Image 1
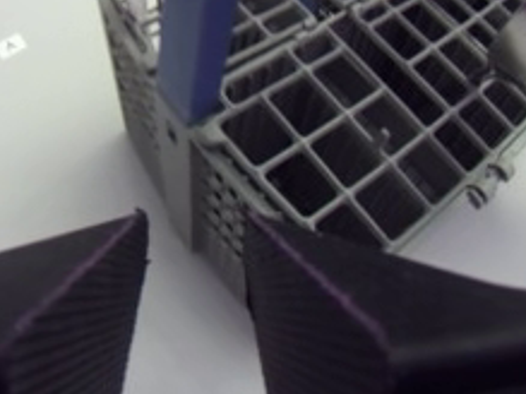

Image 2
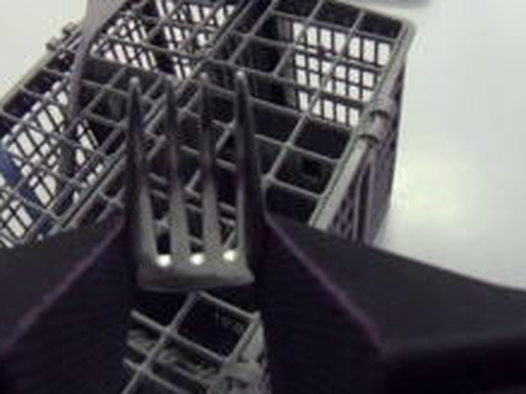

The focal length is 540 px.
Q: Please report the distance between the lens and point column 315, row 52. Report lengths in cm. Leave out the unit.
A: 20.4
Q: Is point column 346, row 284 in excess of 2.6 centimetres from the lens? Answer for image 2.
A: Yes.
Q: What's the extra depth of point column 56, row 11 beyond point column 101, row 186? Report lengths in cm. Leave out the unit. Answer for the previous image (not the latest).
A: 4.5
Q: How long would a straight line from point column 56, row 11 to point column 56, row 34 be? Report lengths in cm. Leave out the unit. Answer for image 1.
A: 2.2
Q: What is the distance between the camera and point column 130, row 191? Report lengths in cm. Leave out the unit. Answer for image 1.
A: 27.0
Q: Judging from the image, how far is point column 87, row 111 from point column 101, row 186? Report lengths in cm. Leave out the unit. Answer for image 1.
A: 4.7
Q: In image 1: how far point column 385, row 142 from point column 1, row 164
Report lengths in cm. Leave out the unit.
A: 20.4
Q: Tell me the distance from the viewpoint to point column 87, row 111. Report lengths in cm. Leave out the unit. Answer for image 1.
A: 28.7
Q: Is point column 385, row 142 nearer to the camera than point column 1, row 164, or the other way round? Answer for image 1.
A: point column 385, row 142
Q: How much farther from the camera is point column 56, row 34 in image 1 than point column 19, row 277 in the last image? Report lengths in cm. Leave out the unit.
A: 24.5
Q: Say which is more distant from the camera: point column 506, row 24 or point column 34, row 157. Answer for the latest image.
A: point column 506, row 24
